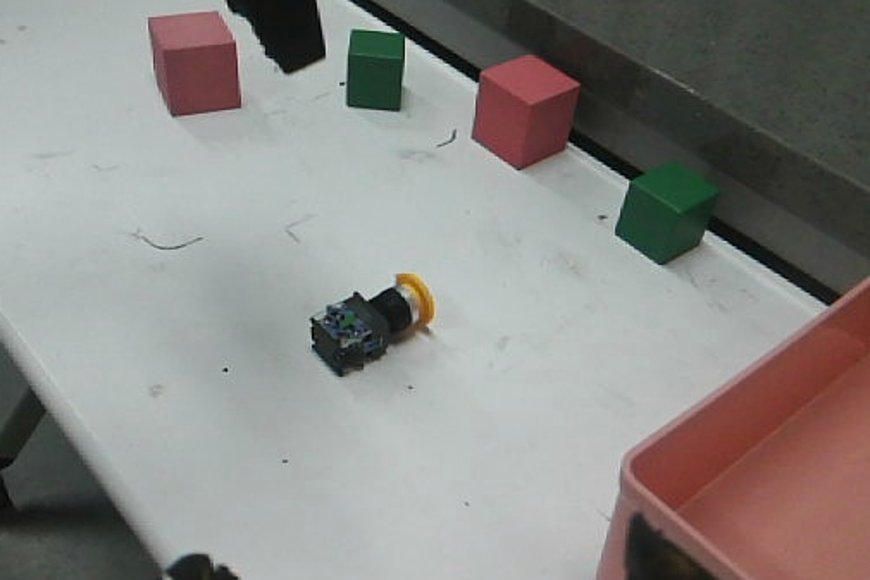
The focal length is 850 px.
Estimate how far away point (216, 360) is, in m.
0.536
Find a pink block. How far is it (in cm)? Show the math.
Location: (524, 100)
Endpoints: (511, 164), (536, 57)
Apparent size = √((536 - 511)² + (164 - 57)²) = 110 px
Actual size ≈ 9.1 cm
Distance from the camera = focal length × actual size / apparent size = 850 × 9.1 / 110 = 70.3 cm
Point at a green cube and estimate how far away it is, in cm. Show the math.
Location: (669, 200)
Endpoints: (644, 254), (686, 169)
Apparent size = √((686 - 644)² + (254 - 169)²) = 95 px
Actual size ≈ 6.9 cm
Distance from the camera = focal length × actual size / apparent size = 850 × 6.9 / 95 = 61.7 cm
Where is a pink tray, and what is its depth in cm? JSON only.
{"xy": [812, 482], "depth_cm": 50.3}
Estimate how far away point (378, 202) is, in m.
0.665
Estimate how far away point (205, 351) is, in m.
0.541
